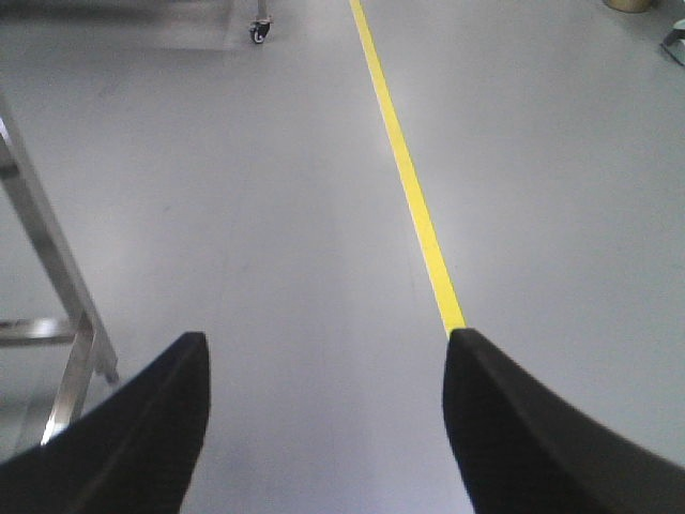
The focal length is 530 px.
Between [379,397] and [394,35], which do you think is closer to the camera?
[379,397]

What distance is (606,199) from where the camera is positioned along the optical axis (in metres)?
1.73

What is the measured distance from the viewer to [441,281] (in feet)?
4.71

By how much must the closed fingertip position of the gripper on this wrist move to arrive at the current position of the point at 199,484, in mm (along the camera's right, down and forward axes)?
(-252, 459, 914)

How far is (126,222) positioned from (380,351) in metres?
0.83

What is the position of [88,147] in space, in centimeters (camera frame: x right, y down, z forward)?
(-82.0, -29.3, 181.0)

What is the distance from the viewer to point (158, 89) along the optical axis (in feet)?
6.92

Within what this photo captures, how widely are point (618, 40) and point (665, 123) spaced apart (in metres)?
0.78

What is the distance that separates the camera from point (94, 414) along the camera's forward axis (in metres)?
0.08

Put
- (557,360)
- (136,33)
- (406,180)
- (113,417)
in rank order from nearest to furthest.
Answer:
1. (113,417)
2. (557,360)
3. (406,180)
4. (136,33)

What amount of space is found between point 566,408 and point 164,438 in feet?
0.22

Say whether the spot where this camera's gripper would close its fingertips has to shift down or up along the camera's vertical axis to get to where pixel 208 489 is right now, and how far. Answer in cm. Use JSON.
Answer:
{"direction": "down", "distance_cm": 46.5}

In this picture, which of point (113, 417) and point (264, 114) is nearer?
point (113, 417)

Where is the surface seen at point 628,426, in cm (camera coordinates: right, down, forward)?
(65.0, 42.0, 115.4)

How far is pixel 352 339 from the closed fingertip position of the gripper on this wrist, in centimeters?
118.7

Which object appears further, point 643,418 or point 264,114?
point 264,114

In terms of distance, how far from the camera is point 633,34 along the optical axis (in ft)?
8.90

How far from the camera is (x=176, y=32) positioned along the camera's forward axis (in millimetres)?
2479

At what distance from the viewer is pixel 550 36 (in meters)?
2.64

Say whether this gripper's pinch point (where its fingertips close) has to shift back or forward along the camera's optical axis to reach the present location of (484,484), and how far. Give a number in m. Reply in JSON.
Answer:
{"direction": "back", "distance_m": 0.022}

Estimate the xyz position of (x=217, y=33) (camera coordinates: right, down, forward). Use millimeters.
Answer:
(-524, -939, 2497)

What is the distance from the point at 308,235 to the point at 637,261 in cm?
94.7

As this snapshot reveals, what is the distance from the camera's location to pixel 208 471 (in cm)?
105.0

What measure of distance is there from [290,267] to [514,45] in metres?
1.78

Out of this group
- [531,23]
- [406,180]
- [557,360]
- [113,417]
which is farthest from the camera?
[531,23]

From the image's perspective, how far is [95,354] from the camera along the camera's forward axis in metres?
1.06

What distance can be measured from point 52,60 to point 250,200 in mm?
1262
